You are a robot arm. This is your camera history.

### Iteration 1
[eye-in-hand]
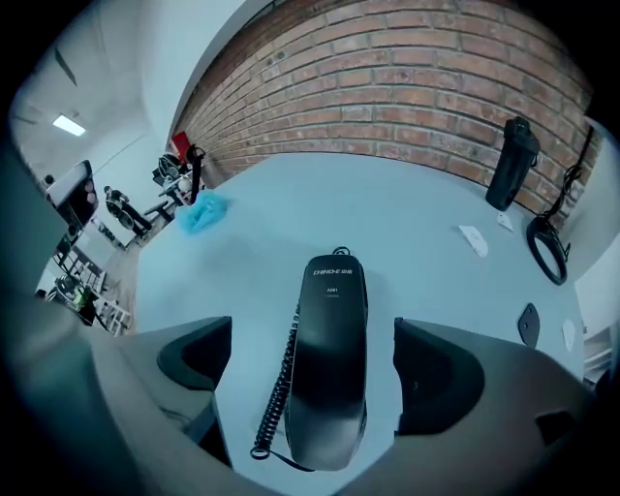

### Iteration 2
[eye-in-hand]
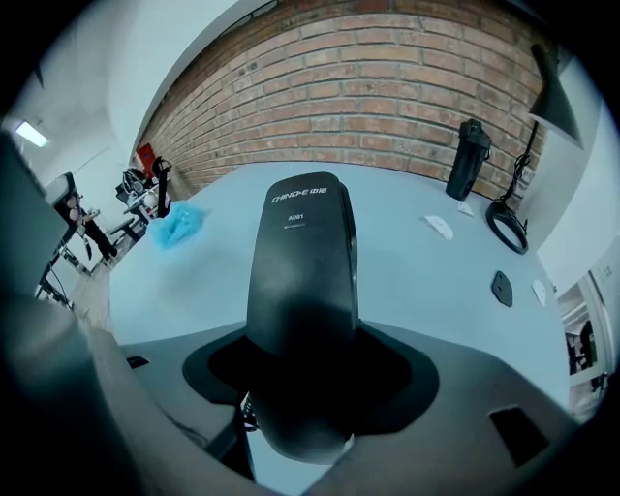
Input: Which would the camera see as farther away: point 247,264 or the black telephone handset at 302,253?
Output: point 247,264
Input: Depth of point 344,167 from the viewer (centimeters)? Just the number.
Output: 48.4
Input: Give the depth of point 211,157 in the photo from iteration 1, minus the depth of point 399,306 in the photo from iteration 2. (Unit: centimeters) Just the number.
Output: 111.3
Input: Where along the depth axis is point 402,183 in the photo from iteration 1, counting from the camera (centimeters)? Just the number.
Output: 30.7
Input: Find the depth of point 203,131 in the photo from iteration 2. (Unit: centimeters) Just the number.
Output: 64.7
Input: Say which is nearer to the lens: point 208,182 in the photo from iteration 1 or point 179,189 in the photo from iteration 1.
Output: point 179,189 in the photo from iteration 1
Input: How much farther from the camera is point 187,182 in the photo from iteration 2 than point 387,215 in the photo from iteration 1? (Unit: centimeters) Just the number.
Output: 92.6
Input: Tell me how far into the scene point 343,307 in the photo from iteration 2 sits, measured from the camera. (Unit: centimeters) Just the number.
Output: 7.7
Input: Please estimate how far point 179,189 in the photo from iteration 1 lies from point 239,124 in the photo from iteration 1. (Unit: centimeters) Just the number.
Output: 106.8
